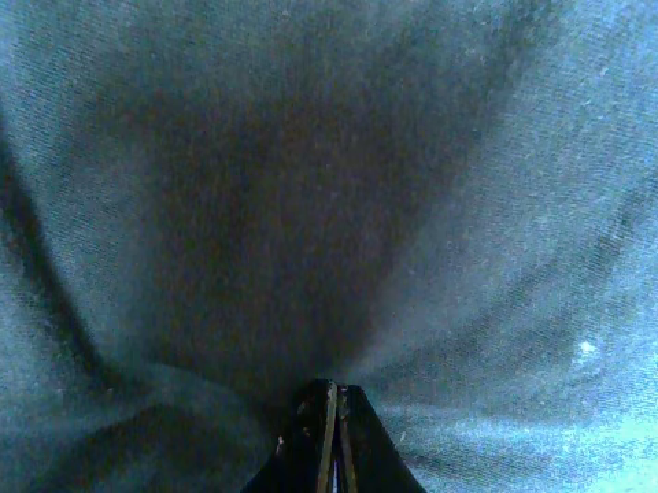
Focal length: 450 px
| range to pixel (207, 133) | 8.7 centimetres |
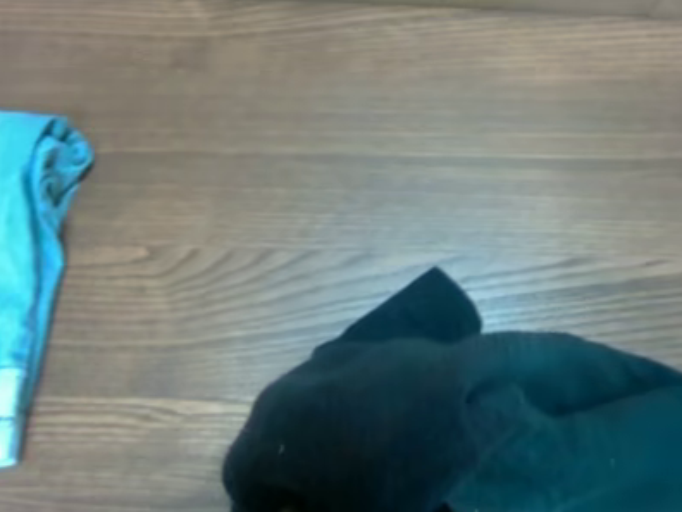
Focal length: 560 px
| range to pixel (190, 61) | 52.9 centimetres |
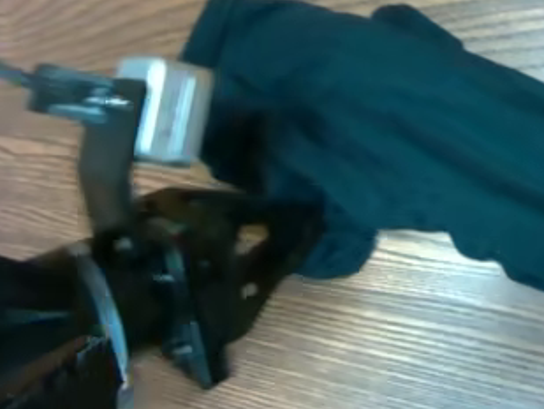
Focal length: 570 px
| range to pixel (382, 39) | 29.3 centimetres |
